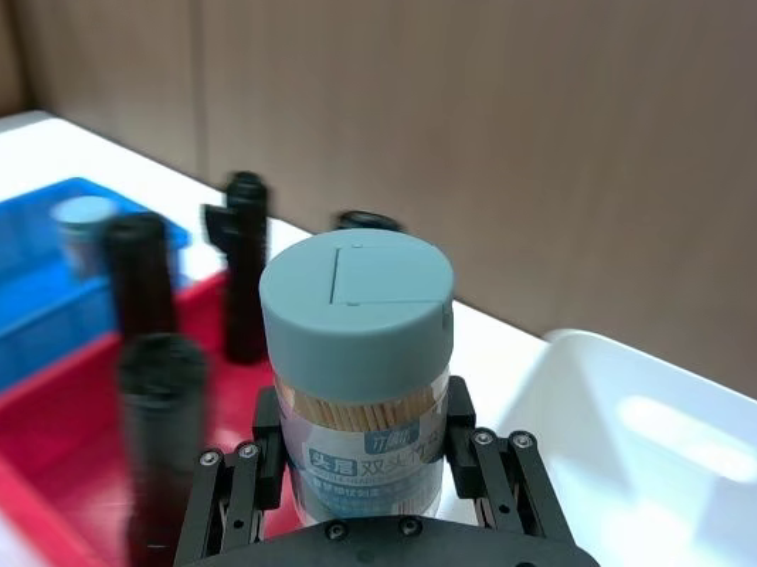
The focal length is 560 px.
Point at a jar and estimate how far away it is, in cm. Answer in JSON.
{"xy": [356, 301], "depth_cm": 11.9}
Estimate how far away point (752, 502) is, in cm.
33.5
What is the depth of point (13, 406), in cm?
32.9
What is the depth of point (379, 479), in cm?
12.9
